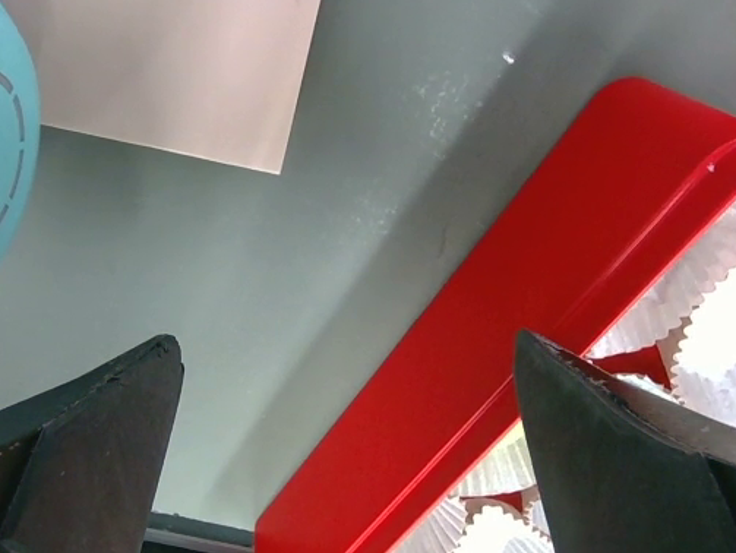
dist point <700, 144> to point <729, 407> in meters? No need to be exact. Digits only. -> 0.15
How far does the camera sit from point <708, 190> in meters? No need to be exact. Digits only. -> 0.13
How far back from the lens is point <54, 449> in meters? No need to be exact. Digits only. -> 0.08
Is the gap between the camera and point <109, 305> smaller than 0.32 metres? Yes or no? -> yes
